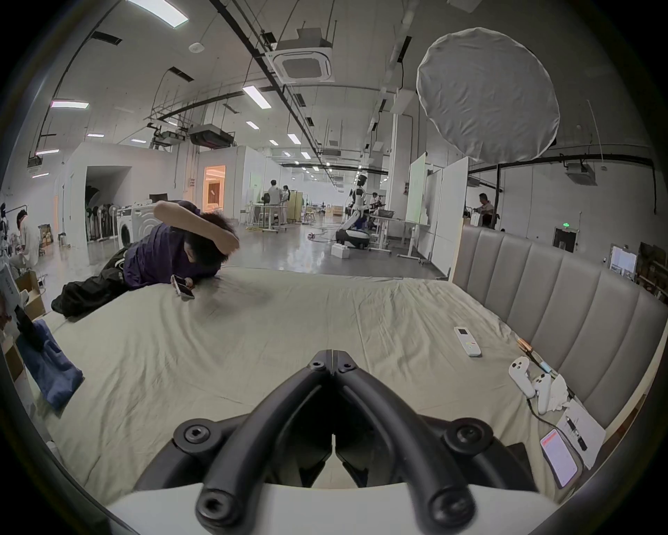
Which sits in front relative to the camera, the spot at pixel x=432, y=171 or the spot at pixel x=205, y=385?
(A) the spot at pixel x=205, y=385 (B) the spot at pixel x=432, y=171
A
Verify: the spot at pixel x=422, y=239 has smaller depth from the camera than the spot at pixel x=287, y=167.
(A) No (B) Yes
B
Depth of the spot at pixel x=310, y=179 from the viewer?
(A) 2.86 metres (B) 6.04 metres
B
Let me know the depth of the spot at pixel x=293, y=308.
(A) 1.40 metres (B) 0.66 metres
B
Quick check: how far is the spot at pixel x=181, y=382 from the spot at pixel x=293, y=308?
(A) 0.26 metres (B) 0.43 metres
B
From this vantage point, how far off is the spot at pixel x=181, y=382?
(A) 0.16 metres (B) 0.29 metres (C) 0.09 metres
B
